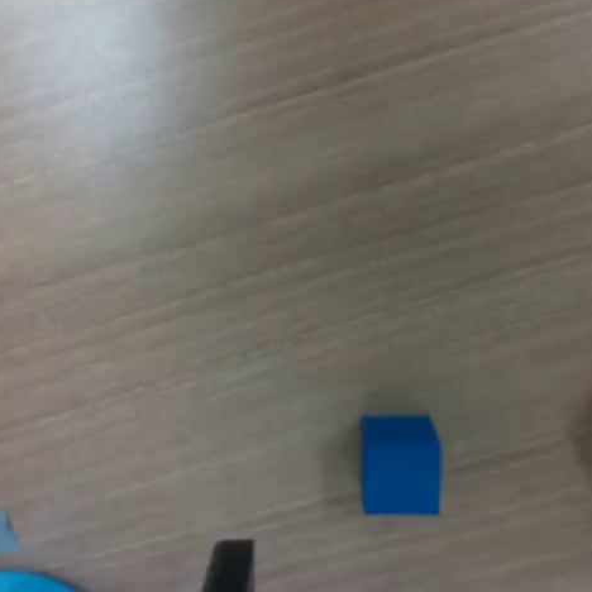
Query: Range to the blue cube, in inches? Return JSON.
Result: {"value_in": 10.0}
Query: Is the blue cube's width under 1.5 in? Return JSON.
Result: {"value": true}
